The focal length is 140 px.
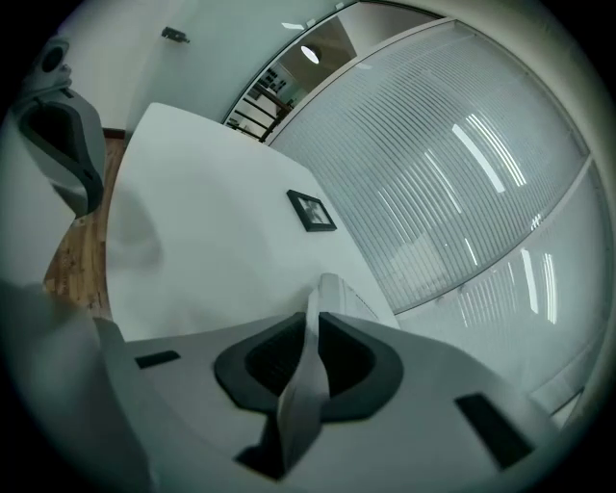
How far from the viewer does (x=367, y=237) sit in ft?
1.743

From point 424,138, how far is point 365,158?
0.244m

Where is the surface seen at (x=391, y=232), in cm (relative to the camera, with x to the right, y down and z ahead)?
(29.2, -3.9, 48.5)

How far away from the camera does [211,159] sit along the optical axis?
189 millimetres

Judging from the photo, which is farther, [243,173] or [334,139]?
[334,139]

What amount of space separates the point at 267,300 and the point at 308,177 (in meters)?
0.482

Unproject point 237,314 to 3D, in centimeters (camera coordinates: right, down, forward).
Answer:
(-7.0, 6.8, 12.2)

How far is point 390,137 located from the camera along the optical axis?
0.440 m

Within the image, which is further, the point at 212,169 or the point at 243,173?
the point at 243,173

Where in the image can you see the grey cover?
[305, 376]

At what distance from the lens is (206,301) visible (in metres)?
0.107

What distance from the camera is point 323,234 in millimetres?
358

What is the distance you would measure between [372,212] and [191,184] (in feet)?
1.745

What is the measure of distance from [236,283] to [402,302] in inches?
22.61

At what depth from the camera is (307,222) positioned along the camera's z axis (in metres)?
0.303

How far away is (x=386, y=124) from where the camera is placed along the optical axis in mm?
437

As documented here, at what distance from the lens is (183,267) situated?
105 mm

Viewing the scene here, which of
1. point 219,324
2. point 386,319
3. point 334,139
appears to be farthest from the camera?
point 334,139
